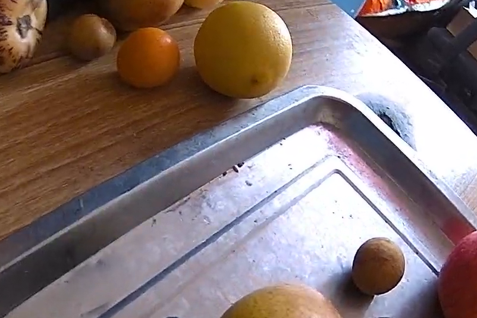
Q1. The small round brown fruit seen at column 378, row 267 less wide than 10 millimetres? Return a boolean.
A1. False

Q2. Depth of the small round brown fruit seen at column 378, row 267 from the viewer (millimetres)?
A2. Around 207 millimetres

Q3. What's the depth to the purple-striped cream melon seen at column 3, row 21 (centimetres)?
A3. Around 16.6 centimetres

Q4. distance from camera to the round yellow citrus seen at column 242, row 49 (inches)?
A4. Around 8.9 inches

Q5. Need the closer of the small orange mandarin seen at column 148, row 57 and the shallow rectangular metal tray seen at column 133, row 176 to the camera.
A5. The shallow rectangular metal tray

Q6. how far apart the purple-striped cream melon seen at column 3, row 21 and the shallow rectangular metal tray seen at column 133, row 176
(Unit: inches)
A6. Around 4.1 inches

